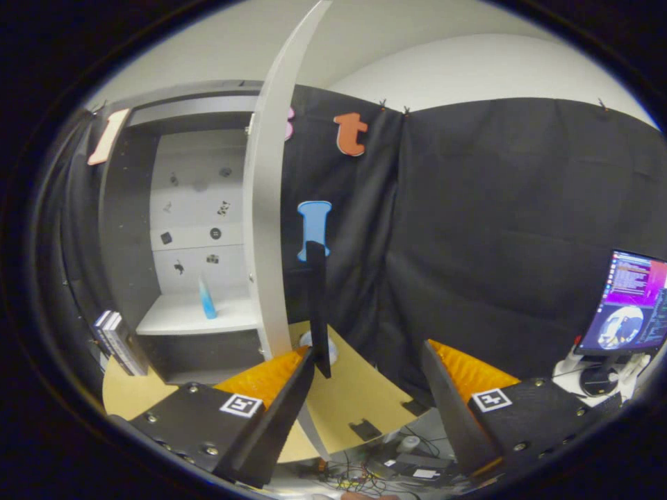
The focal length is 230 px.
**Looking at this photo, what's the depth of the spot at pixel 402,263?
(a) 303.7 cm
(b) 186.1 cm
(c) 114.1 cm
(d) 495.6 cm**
(c)

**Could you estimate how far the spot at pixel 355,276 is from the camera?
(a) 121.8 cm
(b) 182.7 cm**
(a)

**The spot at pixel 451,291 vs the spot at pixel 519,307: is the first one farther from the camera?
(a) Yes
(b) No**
(a)

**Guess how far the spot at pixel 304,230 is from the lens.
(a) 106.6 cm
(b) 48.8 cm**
(a)

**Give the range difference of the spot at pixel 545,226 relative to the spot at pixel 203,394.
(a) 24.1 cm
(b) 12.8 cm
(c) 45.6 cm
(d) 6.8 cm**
(c)

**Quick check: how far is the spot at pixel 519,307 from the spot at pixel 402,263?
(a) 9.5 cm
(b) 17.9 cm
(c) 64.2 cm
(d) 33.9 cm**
(c)

